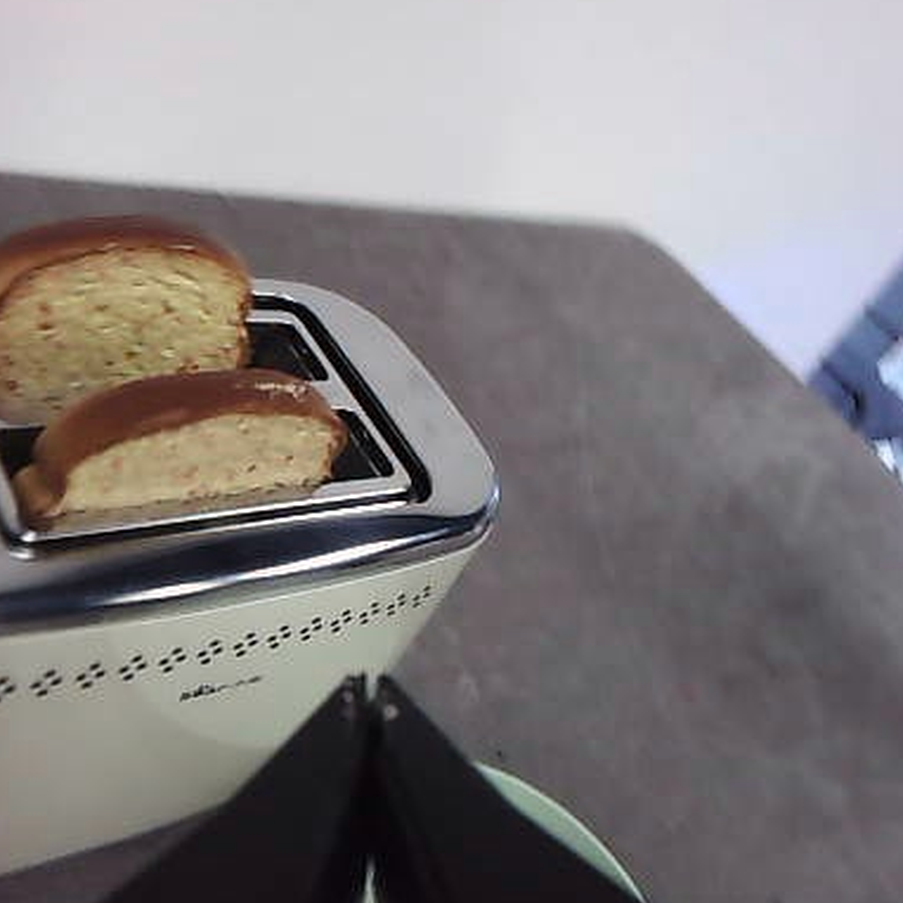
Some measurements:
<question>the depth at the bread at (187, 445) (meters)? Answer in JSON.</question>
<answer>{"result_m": 0.322}</answer>
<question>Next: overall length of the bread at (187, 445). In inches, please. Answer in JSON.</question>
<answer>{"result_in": 3.9}</answer>
